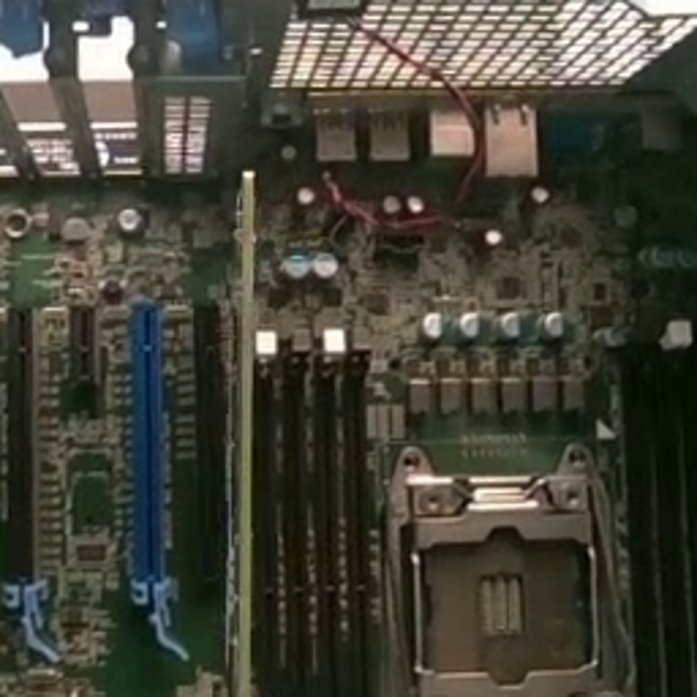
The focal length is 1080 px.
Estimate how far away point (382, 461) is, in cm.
35.9
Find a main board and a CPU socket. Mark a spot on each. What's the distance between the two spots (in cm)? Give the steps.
Main board: pixel (494, 445), depth ≈ 36.1 cm
CPU socket: pixel (499, 562), depth ≈ 35.4 cm
Gap across the image ≈ 3.8 cm
Depth gap = 36.1 - 35.4 = 0.7 cm
Total distance = √(gap across the image² + depth gap²) = √(3.8² + 0.7²) = 3.9 cm
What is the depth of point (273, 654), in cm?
34.9
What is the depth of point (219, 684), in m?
0.351
